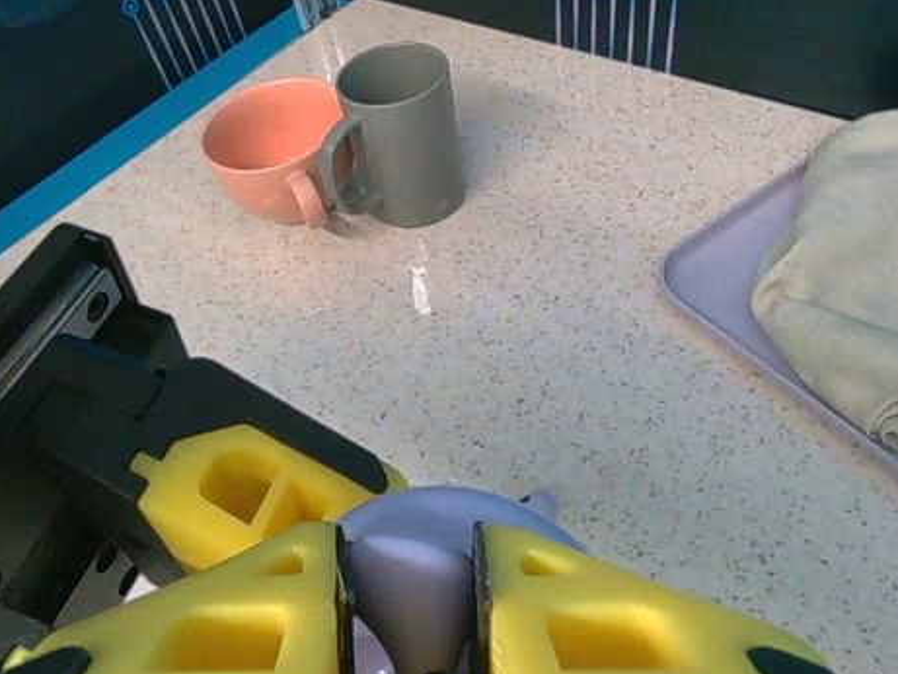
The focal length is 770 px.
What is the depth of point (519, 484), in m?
0.43
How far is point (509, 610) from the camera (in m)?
0.07
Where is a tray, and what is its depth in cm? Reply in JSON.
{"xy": [713, 265], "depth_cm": 50.4}
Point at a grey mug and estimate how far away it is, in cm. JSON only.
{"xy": [402, 129], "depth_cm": 51.5}
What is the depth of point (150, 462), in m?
0.11
